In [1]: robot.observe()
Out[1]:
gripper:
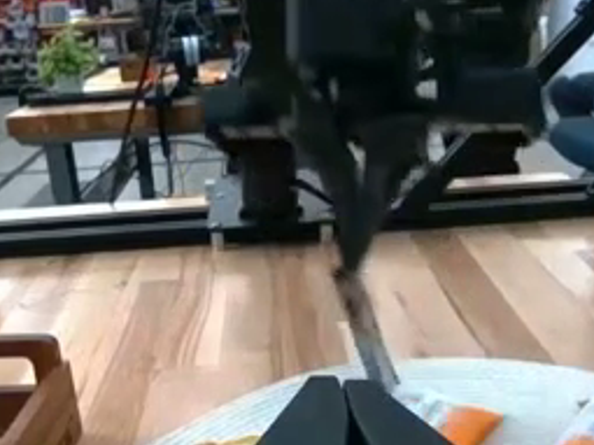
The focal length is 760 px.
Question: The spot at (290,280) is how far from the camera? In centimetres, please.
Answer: 66.3

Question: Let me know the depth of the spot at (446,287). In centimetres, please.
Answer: 62.6

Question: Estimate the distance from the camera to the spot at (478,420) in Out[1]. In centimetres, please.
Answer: 42.1

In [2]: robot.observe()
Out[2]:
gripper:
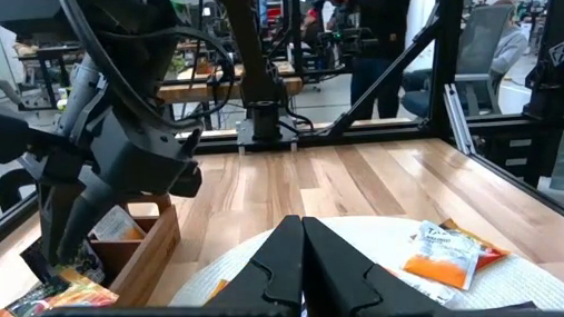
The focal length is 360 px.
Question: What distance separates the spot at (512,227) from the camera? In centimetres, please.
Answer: 44.2

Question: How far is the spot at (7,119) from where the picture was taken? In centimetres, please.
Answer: 20.9

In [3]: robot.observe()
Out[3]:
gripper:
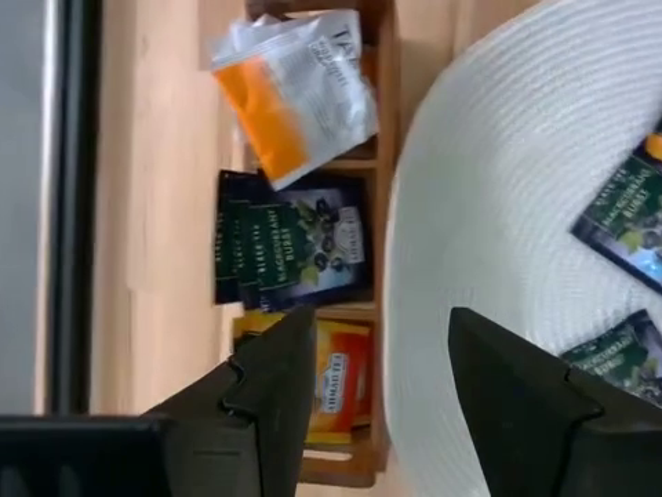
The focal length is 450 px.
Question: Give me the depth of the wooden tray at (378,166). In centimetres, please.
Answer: 22.6

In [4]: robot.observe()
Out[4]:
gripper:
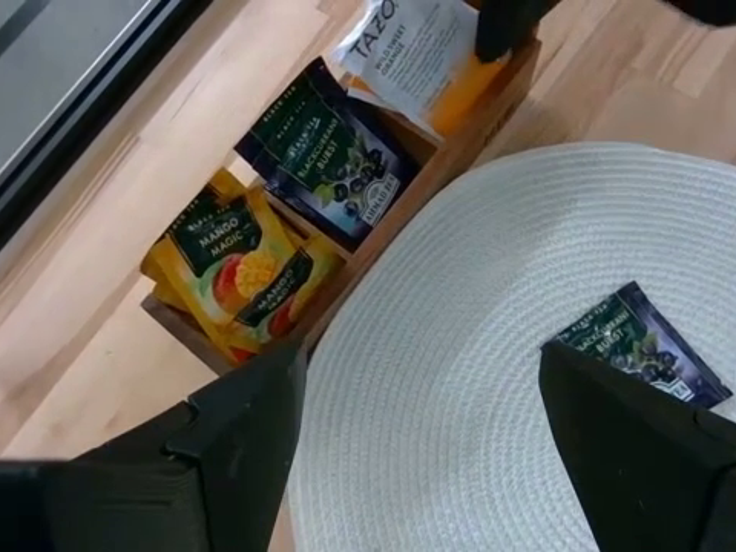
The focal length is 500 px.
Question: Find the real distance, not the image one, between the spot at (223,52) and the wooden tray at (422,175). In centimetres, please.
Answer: 18.1

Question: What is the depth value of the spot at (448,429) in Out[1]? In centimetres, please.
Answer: 41.0

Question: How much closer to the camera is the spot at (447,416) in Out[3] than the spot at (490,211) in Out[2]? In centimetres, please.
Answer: 21.7

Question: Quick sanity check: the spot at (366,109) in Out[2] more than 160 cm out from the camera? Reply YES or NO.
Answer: NO

